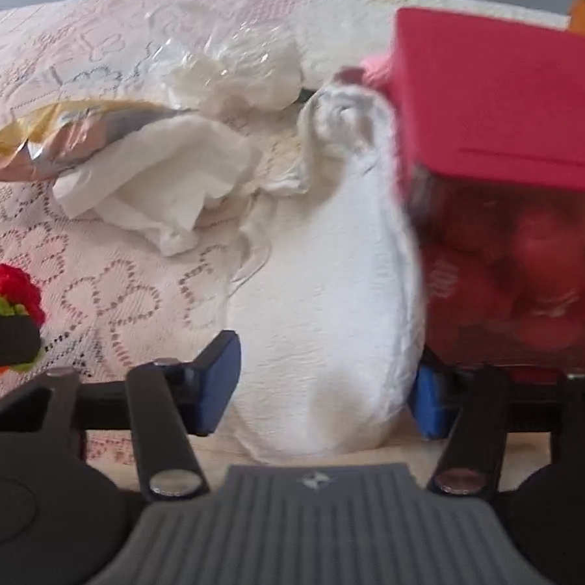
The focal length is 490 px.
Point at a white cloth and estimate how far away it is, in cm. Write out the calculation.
Pixel: (152, 182)
Edge pixels: (132, 134), (198, 240)
Span in the image = √((198 - 132)² + (240 - 134)²) = 125 px
Actual span ≈ 6.3 cm
Distance = focal length · actual span / span in the image = 490 · 6.3 / 125 = 24.7 cm
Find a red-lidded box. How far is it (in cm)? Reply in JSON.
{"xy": [571, 206], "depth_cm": 12.3}
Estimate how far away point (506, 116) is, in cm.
13.3
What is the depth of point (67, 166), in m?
0.227
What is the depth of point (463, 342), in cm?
17.4
